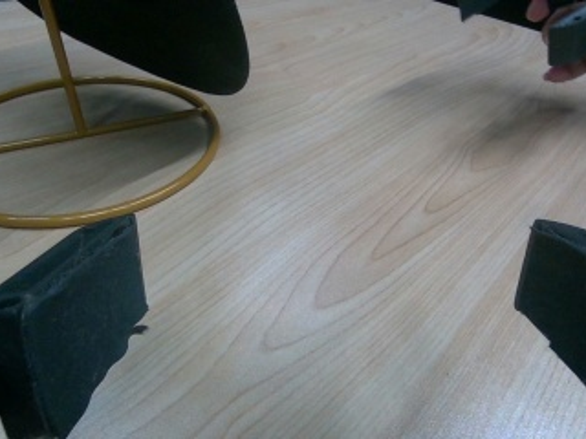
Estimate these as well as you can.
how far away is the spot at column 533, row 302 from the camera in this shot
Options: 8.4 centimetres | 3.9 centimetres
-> 8.4 centimetres
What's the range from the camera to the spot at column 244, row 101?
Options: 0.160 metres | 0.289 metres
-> 0.289 metres
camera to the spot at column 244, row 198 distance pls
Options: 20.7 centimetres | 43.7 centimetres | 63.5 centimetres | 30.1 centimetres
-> 20.7 centimetres
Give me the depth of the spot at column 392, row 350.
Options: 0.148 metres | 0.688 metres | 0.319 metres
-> 0.148 metres
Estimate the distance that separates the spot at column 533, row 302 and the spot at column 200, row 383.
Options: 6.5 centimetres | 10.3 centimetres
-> 10.3 centimetres
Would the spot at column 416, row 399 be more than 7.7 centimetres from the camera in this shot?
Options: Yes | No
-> Yes
